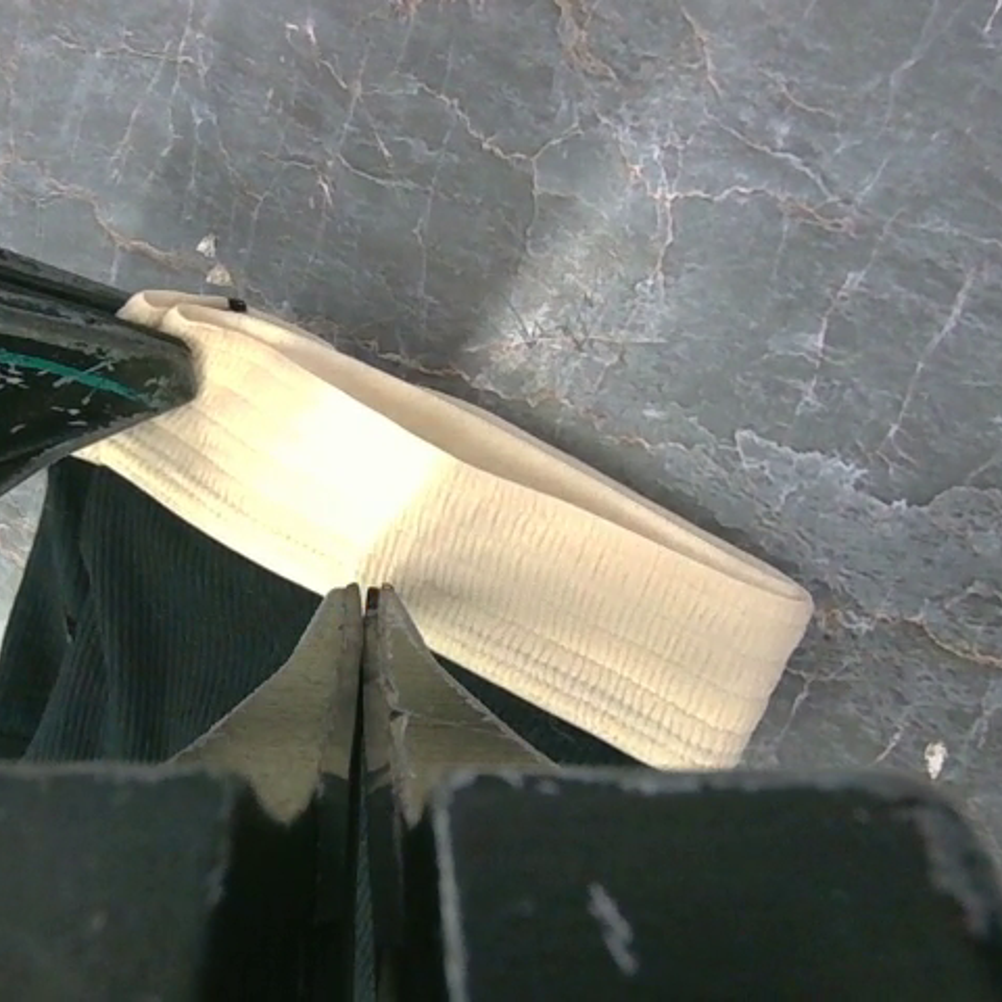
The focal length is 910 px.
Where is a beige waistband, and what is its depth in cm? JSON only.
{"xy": [330, 468], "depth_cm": 16.1}
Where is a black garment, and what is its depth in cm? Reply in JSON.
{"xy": [153, 625], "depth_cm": 20.6}
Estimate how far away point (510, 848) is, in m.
0.032
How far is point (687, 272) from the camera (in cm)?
15.2
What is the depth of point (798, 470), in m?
0.148
